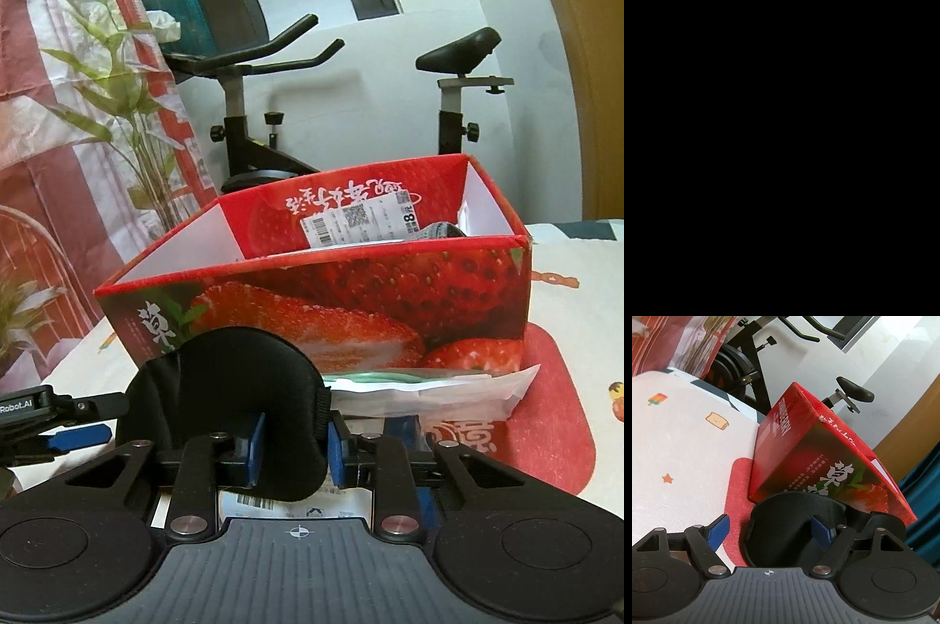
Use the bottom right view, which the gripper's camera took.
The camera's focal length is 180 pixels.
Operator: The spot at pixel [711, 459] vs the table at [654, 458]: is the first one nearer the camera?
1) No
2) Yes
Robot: 1
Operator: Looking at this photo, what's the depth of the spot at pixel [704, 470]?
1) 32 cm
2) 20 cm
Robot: 2
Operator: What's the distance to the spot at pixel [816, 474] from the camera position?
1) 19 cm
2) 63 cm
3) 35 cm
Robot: 1
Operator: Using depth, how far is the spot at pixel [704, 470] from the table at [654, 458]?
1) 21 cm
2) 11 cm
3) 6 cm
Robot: 3
